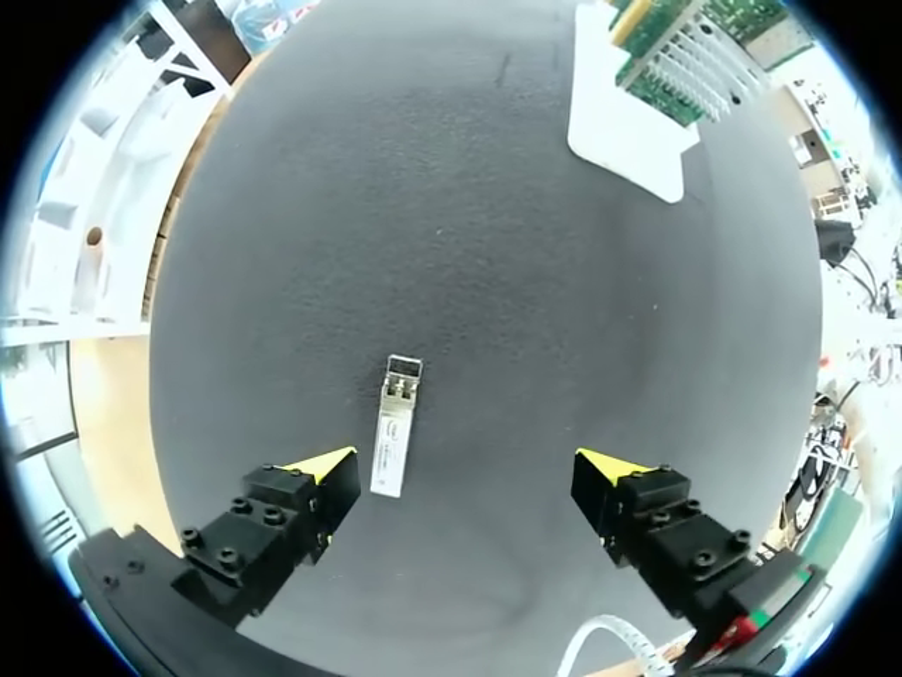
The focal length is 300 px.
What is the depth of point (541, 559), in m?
0.14
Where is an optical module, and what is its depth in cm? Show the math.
Pixel: (392, 443)
Edge pixels: (376, 423), (410, 428)
Size in pixels = sqrt((410 - 376)^2 + (428 - 423)^2) = 34 px
Physical size: about 1.5 cm
Depth = focal length * physical size / size in pixels = 300 * 1.5 / 34 = 13.2 cm
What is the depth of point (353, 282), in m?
0.12
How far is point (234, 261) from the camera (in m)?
0.12
